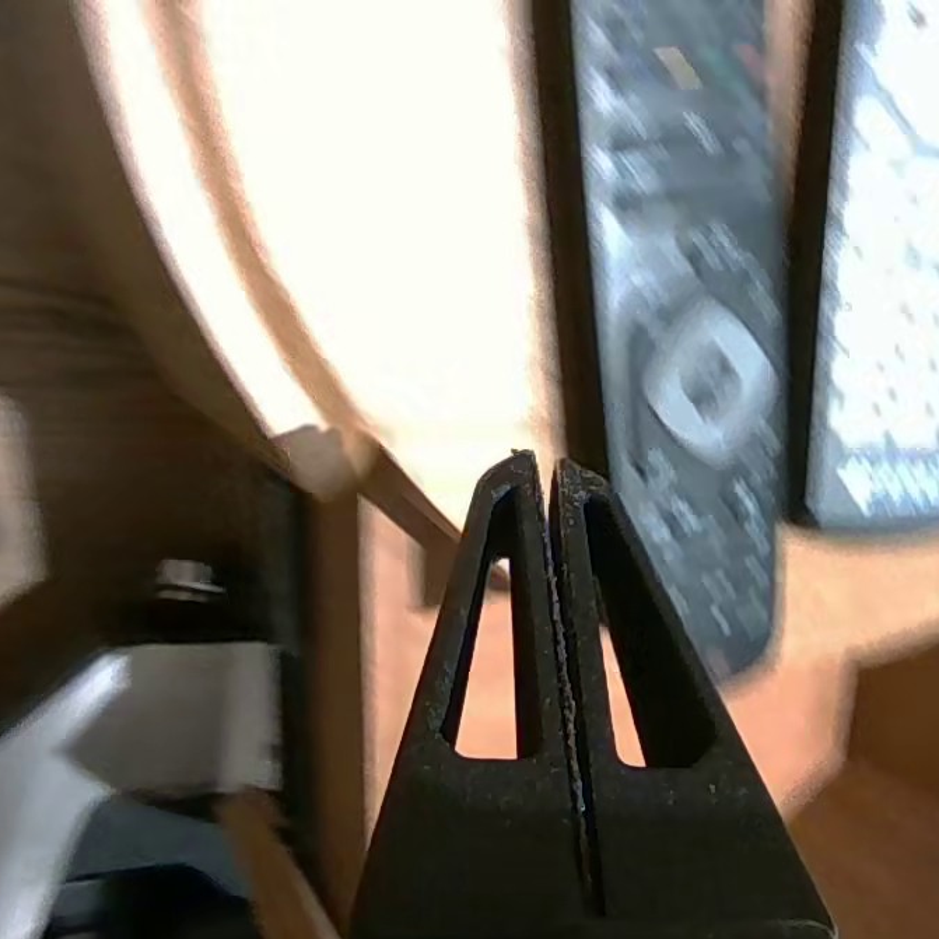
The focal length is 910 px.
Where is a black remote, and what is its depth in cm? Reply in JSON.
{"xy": [665, 186], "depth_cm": 18.6}
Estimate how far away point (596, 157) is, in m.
0.18
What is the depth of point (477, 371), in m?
0.19
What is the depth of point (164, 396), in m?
0.74
